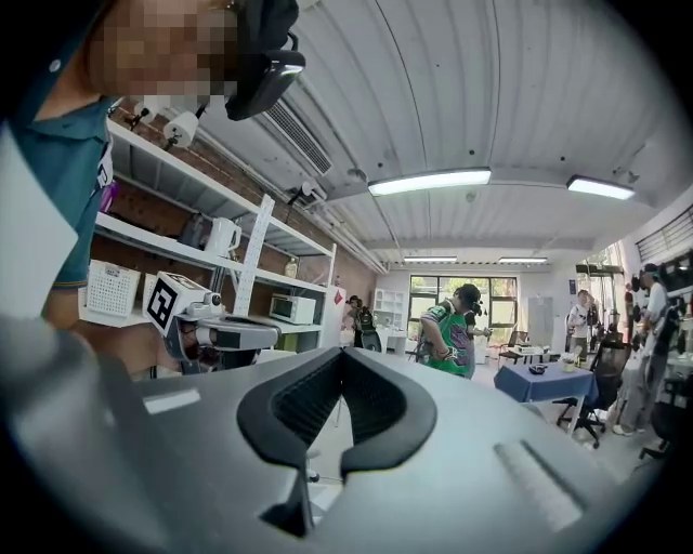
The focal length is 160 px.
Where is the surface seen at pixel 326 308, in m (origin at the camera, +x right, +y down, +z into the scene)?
(-0.227, 0.448, 1.866)

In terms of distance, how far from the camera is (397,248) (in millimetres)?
3628

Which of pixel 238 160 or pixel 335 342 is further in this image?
pixel 335 342

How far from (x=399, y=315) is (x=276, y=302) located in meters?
4.01

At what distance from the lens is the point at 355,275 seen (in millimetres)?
4113

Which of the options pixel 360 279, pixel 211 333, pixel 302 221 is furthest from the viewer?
pixel 360 279

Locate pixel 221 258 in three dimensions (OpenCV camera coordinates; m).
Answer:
(-0.746, -0.074, 0.844)

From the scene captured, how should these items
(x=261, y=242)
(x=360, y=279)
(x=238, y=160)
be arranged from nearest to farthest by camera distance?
(x=261, y=242) → (x=238, y=160) → (x=360, y=279)

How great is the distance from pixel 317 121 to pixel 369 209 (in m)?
1.60

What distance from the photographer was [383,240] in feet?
12.40

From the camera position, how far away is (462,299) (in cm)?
112.9

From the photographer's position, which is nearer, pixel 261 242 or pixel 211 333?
pixel 211 333

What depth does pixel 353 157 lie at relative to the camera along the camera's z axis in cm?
160.4

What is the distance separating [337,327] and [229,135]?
249.1 centimetres

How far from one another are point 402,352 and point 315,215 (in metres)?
4.33

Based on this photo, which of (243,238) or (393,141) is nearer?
(393,141)

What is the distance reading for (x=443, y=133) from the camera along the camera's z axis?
3.720ft

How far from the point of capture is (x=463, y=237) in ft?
9.54

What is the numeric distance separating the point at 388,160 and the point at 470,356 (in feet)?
6.91

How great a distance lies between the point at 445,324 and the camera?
1.15 meters

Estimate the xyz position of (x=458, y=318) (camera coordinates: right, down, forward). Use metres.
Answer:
(0.932, 0.400, 1.173)

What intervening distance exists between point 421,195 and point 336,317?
6.759 feet

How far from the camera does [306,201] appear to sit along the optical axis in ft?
6.73
